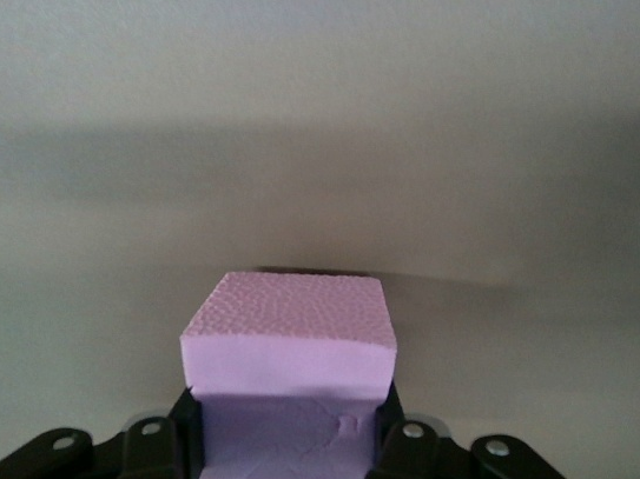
From the viewpoint of this photo, the spot at (329, 44) is 0.153m away.
The distance from the camera to the spot at (173, 10) exceeds that to the spot at (265, 381) by 0.023m.
Between the spot at (239, 117) and the spot at (373, 321), the more distant from the lens is the spot at (239, 117).
The camera depth at the spot at (460, 477) is 0.105m.
The distance between the lens and the spot at (132, 125) is 0.172m.
As the crow flies, the spot at (239, 117) to the spot at (132, 125) is 0.042m.
The actual distance between the spot at (173, 10) and the spot at (329, 44) is close to 0.055m.
